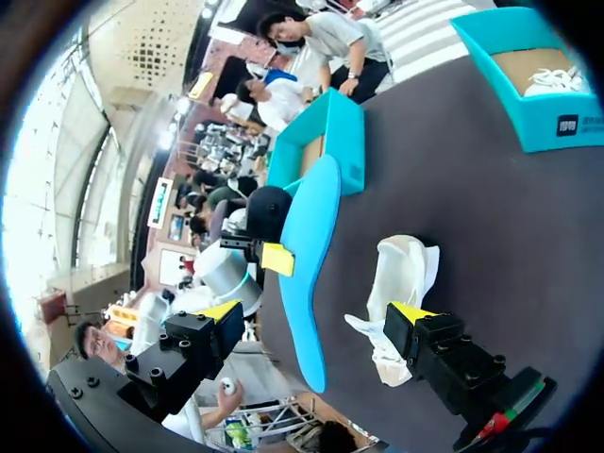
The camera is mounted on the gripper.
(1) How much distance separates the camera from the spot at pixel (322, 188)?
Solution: approx. 0.175 metres
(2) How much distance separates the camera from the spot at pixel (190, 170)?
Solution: approx. 5.421 metres
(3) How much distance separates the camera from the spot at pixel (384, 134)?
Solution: approx. 0.470 metres
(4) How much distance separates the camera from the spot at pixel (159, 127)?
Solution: approx. 4.300 metres
